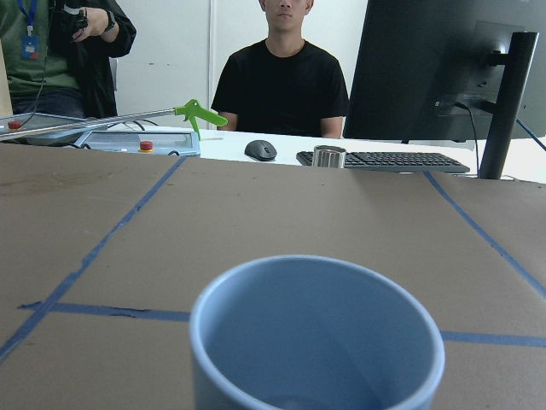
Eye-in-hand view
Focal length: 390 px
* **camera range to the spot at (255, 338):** 0.158 meters.
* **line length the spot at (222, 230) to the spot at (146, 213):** 0.095 meters.
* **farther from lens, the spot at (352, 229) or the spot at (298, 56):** The spot at (298, 56).
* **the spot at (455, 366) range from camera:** 0.256 meters.
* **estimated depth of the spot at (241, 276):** 0.147 meters.
